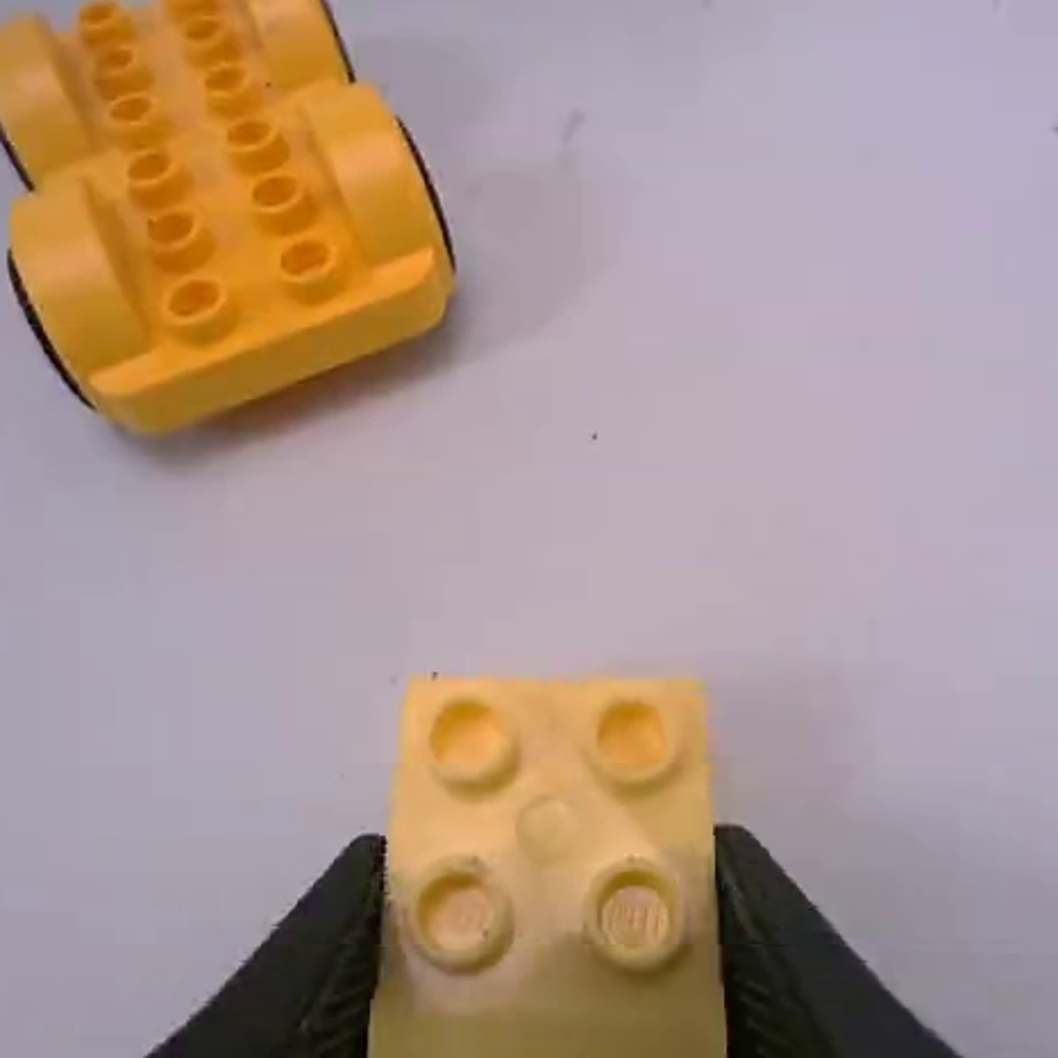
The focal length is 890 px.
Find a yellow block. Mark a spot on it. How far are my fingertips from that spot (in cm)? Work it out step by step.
Where the fingertips would meet: at (561, 881), depth ≈ 9.5 cm
Yellow block: at (212, 262), depth ≈ 12.7 cm
Ahead = object depth - fingertip depth = 12.7 - 9.5 = 3.2 cm
Right of the fingertips ≈ -5.0 cm
Down from the fingertips ≈ -7.7 cm
Total distance = √(ahead² + right² + down²) = √(3.2² + (-5.0)² + (-7.7)²) = 9.7 cm
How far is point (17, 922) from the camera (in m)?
0.11
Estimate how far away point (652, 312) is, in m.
0.15
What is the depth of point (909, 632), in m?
0.12
